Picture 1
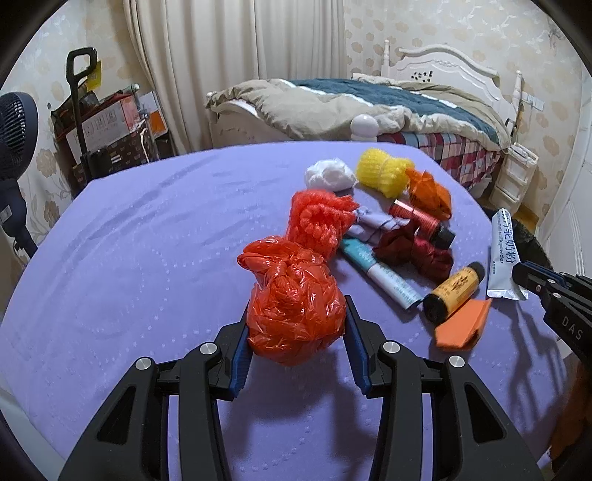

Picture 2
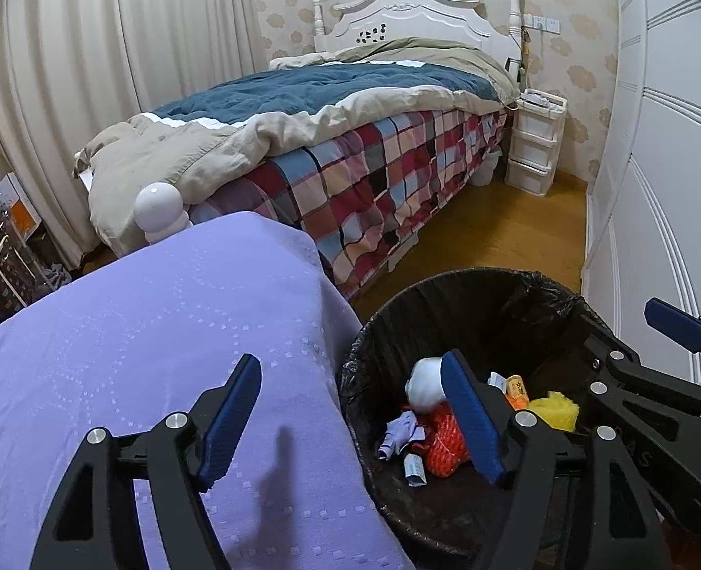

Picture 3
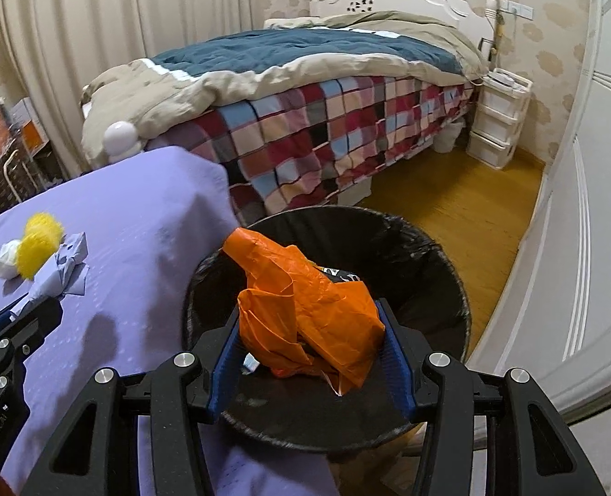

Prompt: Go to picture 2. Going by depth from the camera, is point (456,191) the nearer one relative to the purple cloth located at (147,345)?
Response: Nope.

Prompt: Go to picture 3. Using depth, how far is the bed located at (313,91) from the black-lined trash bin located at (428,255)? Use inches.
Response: 19.7 in.

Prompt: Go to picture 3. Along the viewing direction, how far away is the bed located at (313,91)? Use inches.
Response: 23.5 in.

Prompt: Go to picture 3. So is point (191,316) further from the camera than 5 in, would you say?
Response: Yep.

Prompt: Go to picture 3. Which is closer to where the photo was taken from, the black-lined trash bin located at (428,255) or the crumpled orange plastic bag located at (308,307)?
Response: The crumpled orange plastic bag.

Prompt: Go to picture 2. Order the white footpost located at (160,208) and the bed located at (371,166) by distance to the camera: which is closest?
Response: The white footpost.

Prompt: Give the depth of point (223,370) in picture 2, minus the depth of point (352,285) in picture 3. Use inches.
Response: 2.2 in.

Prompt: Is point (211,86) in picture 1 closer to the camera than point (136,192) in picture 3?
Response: Nope.

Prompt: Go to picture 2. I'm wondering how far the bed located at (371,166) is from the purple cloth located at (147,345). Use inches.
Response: 21.7 in.

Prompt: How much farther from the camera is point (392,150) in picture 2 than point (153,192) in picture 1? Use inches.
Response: 14.0 in.

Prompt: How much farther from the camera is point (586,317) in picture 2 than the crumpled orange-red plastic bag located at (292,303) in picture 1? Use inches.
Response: 6.1 in.

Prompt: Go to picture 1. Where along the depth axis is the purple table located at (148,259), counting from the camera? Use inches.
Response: 7.6 in.

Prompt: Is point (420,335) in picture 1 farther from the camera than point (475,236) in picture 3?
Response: Nope.

